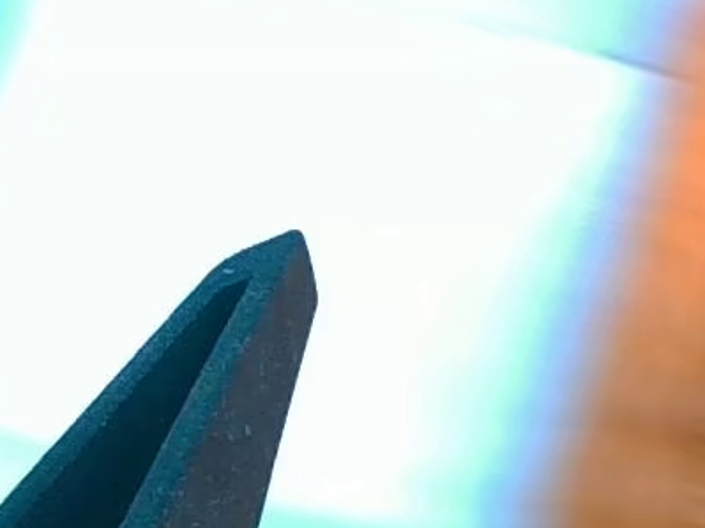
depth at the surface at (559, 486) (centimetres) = 22.8
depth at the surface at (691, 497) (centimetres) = 26.1
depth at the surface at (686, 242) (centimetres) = 25.1
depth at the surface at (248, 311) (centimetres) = 11.6
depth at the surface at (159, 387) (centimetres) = 10.7
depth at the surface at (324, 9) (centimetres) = 41.4
